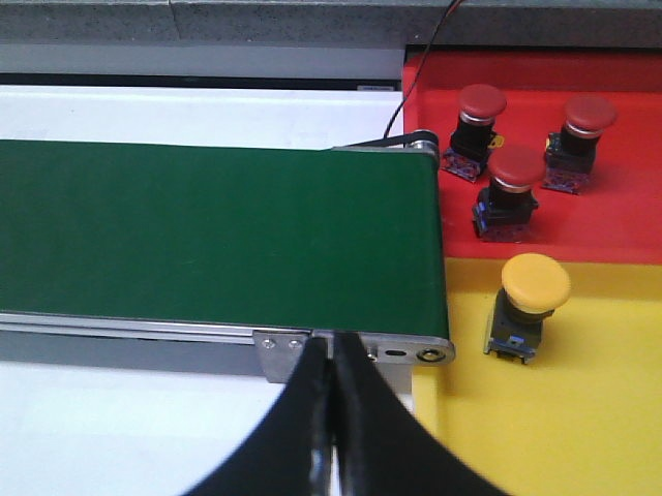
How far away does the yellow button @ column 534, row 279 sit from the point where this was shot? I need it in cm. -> Roughly 29.2 cm from the viewpoint.
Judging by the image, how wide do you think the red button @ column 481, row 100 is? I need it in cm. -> 3.6 cm or so.
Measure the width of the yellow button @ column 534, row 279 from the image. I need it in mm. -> I'd say 37 mm.
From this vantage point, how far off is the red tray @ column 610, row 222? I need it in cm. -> It's about 41.0 cm away.
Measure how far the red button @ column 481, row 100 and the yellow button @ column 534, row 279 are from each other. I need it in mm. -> Looks like 166 mm.
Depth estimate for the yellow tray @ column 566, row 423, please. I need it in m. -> Looks like 0.315 m.
